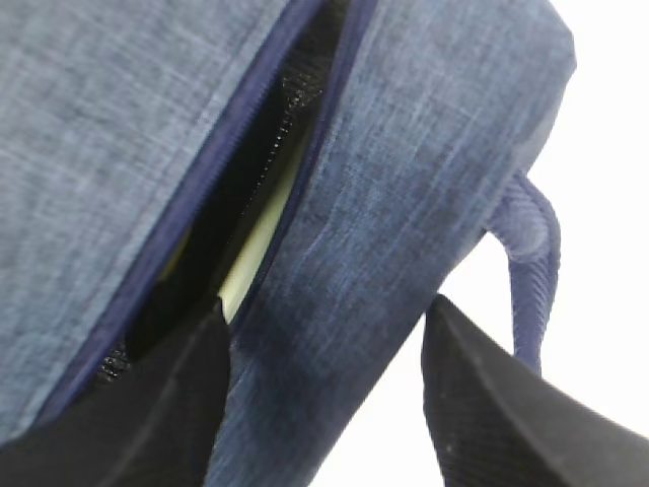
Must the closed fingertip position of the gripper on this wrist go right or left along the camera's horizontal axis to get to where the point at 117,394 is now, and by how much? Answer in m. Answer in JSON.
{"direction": "left", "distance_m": 0.031}

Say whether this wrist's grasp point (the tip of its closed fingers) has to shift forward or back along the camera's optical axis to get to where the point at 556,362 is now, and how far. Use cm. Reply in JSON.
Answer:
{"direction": "forward", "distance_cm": 18.9}

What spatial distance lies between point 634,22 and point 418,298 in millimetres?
269

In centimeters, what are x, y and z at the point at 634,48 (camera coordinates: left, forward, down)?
(-18.1, 29.5, -10.4)

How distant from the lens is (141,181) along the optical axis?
93mm

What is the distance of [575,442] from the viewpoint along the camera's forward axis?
64 millimetres

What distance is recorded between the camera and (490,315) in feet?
1.00

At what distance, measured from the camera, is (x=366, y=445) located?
311 millimetres

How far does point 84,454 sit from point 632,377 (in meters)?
0.34

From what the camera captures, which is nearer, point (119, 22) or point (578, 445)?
point (578, 445)

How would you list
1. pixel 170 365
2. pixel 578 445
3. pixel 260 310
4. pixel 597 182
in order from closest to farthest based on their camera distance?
pixel 578 445 < pixel 170 365 < pixel 260 310 < pixel 597 182

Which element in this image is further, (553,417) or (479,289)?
(479,289)

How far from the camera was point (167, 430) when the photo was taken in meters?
0.08

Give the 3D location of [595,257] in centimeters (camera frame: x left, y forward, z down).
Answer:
(-16.3, 30.5, 2.0)

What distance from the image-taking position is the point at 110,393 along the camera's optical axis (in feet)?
0.26

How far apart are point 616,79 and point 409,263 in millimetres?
250

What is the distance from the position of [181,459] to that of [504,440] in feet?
0.17

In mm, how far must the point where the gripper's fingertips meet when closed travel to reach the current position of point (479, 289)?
206

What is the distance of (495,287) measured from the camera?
305mm

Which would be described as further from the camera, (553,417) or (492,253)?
(492,253)

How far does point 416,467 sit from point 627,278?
174 mm

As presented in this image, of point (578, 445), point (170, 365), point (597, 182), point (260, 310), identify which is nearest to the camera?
point (578, 445)

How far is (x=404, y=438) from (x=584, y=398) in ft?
0.38

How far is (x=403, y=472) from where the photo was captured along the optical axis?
1.028ft

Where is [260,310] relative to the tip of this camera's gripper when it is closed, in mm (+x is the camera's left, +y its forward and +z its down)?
(15, -1, -5)

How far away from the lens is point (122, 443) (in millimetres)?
65

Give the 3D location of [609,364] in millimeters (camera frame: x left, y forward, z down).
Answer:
(-175, 311, 87)
